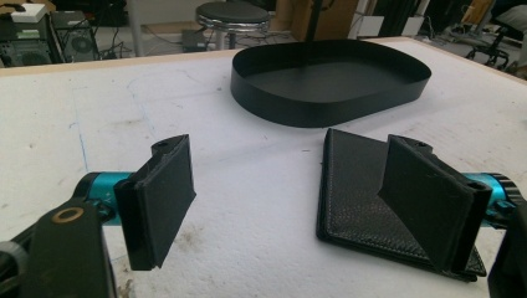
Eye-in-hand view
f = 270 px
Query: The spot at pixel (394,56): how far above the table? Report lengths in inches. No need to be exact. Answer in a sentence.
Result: Its height is 1 inch.
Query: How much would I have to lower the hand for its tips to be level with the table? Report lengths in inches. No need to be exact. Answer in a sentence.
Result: I'd estimate 3 inches.
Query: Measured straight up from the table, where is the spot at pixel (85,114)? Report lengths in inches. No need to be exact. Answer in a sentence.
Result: Its height is 0 inches.
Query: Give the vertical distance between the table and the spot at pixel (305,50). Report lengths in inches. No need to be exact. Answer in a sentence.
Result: Its height is 1 inch.
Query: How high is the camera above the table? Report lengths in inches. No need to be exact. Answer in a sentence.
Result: It's 6 inches up.
